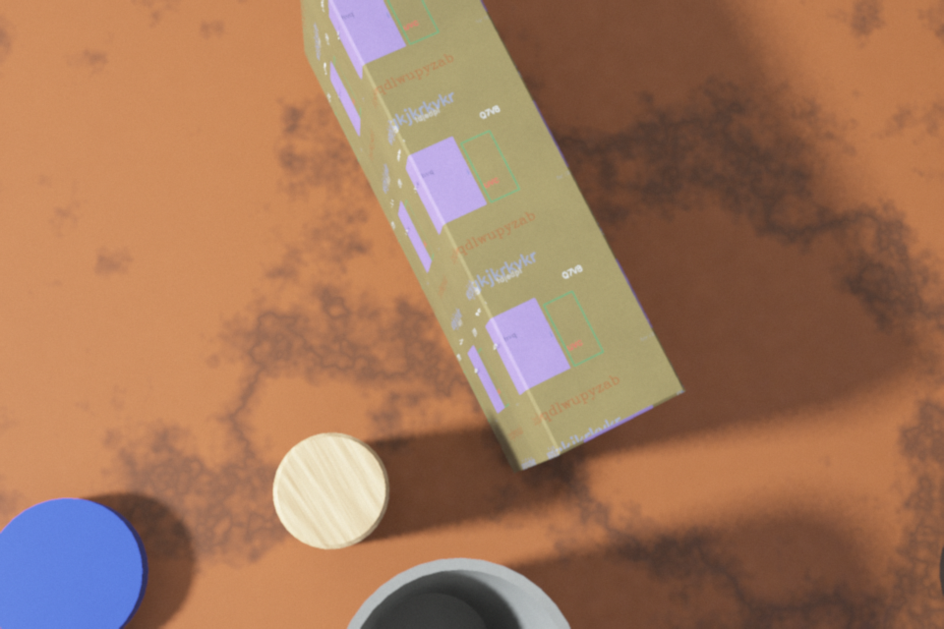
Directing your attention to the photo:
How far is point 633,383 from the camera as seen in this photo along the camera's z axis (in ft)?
1.138

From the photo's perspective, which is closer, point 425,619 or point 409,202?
point 409,202

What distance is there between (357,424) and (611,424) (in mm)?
116

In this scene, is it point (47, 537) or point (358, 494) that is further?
point (47, 537)

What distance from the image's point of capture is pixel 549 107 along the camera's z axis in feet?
1.502

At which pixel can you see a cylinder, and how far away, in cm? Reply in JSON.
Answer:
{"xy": [330, 490], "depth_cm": 36.6}

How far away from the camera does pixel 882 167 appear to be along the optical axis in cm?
46.7

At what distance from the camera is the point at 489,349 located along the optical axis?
36.9cm

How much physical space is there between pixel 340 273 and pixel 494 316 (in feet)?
0.353

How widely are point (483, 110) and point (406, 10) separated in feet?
0.123

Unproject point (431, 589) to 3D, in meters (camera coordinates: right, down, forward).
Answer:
(-0.013, 0.088, 0.396)

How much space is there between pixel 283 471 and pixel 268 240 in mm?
104

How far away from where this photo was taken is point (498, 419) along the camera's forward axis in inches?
16.21

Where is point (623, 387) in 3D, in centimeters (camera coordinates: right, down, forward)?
(4.3, 2.1, 34.6)

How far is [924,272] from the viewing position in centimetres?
46.1

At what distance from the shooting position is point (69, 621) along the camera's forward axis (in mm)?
395

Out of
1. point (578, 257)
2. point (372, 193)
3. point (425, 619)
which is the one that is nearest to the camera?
point (578, 257)

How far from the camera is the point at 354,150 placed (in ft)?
1.455
